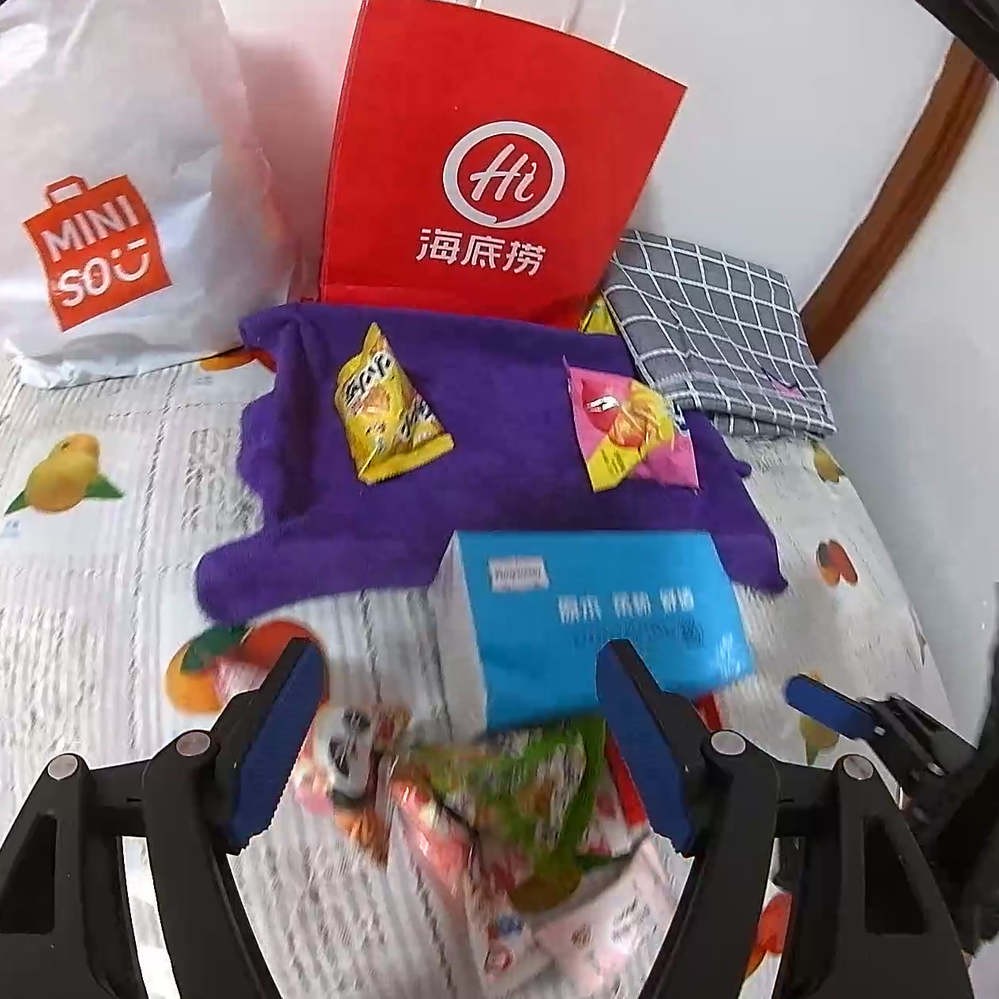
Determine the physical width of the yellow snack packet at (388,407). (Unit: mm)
approx. 49mm
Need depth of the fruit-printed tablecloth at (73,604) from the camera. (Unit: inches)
approx. 7.7in
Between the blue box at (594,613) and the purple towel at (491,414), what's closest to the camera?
the blue box
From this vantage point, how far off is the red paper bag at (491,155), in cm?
approx. 24.9cm
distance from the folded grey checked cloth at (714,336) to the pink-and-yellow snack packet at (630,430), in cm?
approx. 21.6cm
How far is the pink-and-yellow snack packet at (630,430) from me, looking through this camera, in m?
approx. 0.312m
